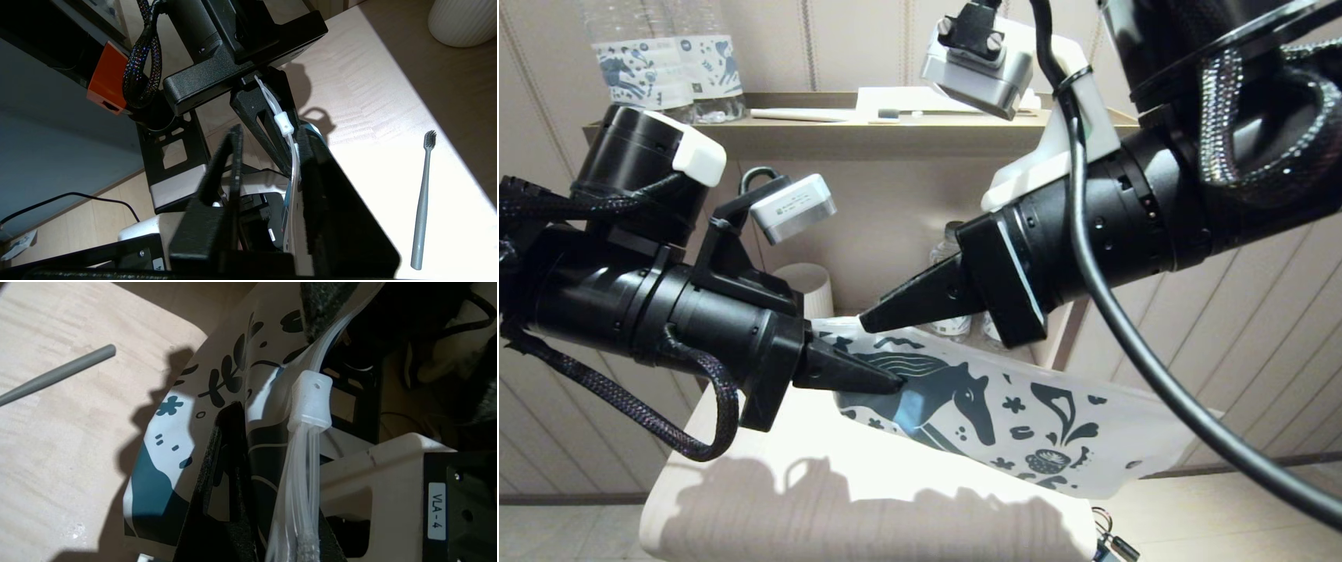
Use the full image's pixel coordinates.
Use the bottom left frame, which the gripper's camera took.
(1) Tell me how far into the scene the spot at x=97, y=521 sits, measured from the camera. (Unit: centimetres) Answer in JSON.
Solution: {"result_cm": 27.6}
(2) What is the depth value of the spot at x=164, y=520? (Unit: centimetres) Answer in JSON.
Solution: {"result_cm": 10.8}
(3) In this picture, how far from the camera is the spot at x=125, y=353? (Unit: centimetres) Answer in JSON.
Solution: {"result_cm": 33.7}
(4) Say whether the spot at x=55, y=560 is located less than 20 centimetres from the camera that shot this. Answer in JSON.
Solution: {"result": false}
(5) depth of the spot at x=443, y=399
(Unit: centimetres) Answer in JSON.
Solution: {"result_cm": 180.4}
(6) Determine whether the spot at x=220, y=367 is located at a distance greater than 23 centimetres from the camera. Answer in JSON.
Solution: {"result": false}
